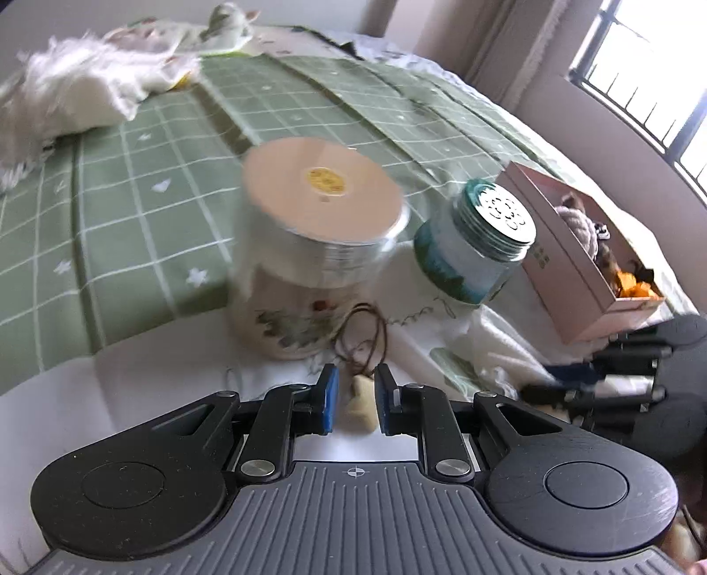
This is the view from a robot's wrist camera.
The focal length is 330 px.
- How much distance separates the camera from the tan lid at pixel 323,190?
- Estimated at 13.1 cm.
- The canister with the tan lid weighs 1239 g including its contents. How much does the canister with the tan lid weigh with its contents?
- 1239 g
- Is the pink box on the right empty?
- No, the pink box has several items in it.
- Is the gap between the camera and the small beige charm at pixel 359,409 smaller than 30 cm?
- Yes
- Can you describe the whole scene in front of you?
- My gripper is over a white cloth, with a small beige piece on a brown cord between its fingers. Beyond it are a large canister with a tan lid, a jar with a perforated green lid and a pink box holding assorted items. A green checked cloth stretches out behind them, with a white fringed fabric at the left and a barred window at the upper right.
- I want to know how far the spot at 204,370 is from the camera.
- Around 16.5 cm.
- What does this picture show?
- It shows my black gripper reaching toward a small beige item on a brown cord, near a canister, a jar and an open pink box on cloth-covered surfaces.
